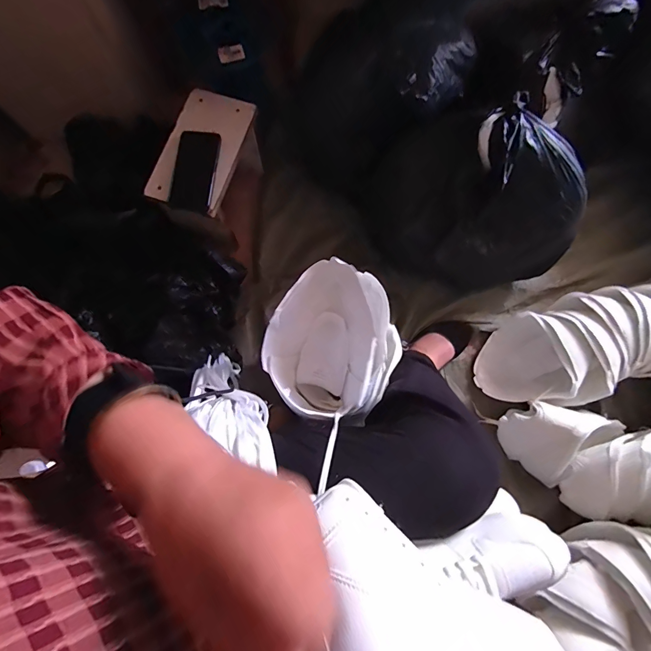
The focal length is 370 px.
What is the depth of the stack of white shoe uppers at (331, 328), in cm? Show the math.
Opposite edges: (331, 257), (331, 418)
Physical span parallel to the image plane ≈ 24.3 cm
Span in pixels = 418 − 257 = 161 px
Depth = focal length × physical span / span in pixels = 370 × 24.3 / 161 = 55.8 cm
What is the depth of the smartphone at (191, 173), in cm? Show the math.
Opposite edges: (203, 132), (188, 211)
Physical span parallel to the image plane ≈ 15.8 cm
Span in pixels = √((203 − 188)² + (211 − 132)²) = 80 px
Depth = focal length × physical span / span in pixels = 370 × 15.8 / 80 = 73.1 cm
